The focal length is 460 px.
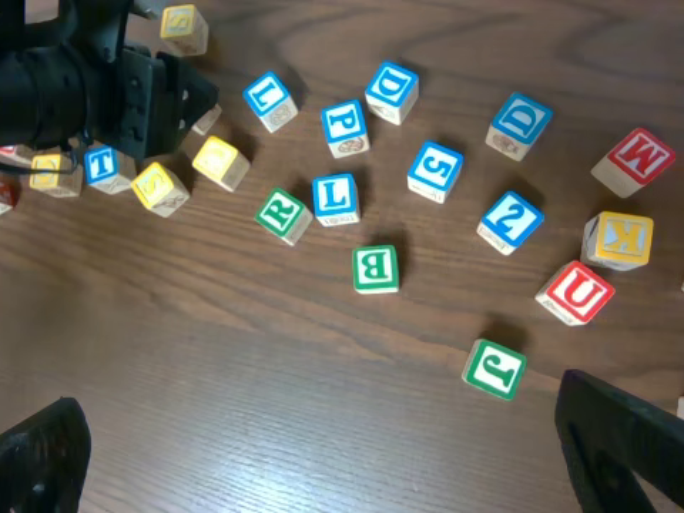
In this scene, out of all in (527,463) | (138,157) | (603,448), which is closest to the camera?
(603,448)

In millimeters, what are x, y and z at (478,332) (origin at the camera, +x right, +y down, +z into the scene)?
(96, 54, 337)

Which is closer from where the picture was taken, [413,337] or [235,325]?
[413,337]

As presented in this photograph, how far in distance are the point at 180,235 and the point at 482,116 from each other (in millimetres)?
264

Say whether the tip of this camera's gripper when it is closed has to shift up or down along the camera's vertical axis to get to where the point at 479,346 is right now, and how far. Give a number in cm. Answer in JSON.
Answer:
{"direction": "down", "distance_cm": 2.4}

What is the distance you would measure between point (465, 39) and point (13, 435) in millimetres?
399

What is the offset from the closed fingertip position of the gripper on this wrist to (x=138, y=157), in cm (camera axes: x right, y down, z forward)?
(-12.6, -10.0, 19.9)

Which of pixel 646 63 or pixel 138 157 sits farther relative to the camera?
pixel 646 63

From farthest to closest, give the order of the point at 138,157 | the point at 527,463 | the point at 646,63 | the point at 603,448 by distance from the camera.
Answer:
1. the point at 646,63
2. the point at 527,463
3. the point at 138,157
4. the point at 603,448

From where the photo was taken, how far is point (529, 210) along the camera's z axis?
0.316 metres

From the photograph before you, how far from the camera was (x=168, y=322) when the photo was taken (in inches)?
14.75

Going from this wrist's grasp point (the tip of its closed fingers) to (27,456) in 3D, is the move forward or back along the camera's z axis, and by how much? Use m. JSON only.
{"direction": "back", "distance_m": 0.021}

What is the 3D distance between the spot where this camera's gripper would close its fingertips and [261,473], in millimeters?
284

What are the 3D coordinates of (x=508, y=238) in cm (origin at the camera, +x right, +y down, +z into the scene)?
(10.9, -1.2, 31.5)

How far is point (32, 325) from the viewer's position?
0.395 metres

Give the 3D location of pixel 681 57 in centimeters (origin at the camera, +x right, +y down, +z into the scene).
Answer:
(24.4, -14.3, 35.0)

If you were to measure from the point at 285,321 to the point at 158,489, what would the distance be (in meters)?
0.166

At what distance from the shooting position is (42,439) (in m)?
0.077

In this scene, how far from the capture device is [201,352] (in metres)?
0.366

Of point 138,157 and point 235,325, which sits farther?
point 235,325

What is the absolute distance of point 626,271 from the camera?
1.082 ft

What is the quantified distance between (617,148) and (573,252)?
7.4 centimetres

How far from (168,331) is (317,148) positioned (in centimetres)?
19.5

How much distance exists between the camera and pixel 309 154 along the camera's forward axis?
0.381 m

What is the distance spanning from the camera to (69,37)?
252mm

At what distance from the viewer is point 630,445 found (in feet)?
0.252

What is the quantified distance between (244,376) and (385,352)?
11.1cm
